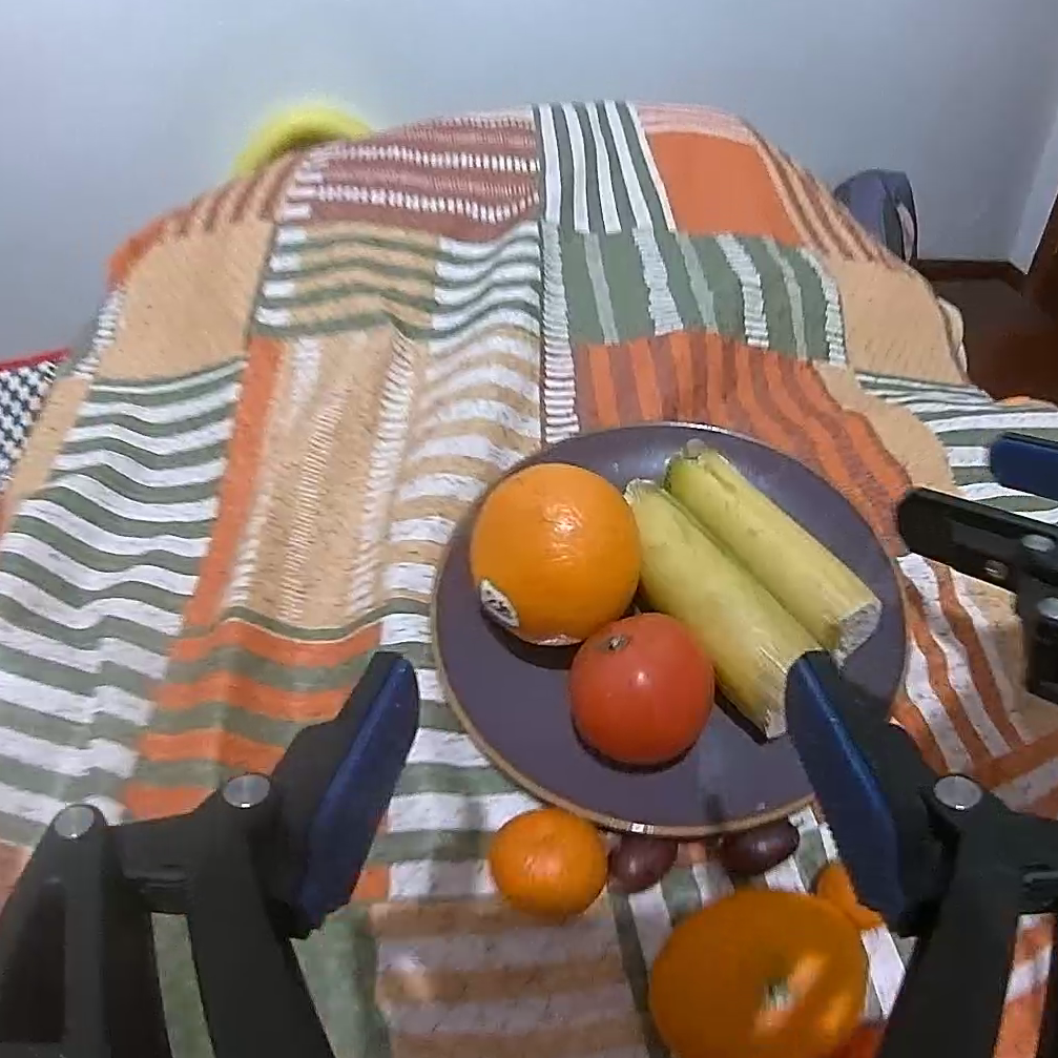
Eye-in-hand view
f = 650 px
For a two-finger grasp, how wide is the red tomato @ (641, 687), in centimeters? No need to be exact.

5

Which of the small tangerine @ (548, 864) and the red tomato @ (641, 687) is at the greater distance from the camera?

red tomato

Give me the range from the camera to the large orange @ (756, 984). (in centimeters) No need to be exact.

13

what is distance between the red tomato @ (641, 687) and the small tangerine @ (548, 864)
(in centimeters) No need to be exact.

6

